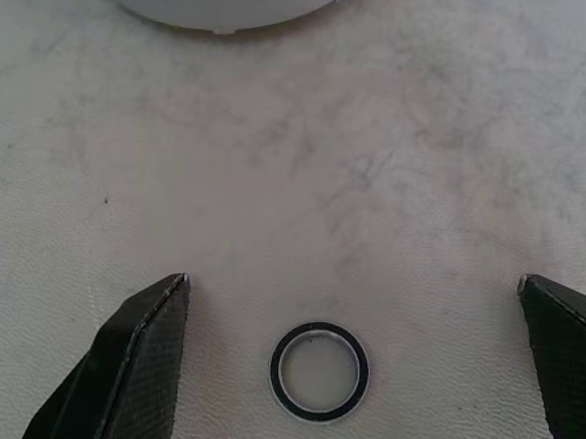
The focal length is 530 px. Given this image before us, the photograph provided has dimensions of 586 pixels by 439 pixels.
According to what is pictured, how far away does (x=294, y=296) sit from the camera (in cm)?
11.1

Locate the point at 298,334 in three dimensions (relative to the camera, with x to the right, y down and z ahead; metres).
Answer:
(0.001, 0.023, 0.105)

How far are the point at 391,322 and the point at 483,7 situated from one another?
92 mm

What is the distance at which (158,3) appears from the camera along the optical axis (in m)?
0.127

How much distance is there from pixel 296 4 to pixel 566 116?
72 mm

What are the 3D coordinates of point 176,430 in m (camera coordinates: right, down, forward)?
(-0.022, 0.040, 0.100)

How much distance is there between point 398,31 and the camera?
0.139m

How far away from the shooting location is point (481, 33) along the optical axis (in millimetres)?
138

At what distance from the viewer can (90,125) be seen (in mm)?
131

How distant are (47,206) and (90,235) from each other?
14 mm

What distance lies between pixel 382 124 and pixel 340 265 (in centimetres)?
3.8

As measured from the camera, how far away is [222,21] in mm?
128

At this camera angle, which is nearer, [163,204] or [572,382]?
[572,382]

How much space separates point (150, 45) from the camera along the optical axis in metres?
0.138

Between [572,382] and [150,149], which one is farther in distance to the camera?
[150,149]

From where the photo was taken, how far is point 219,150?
5.02 inches

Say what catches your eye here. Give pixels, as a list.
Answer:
- tiny metal ring (318, 370)
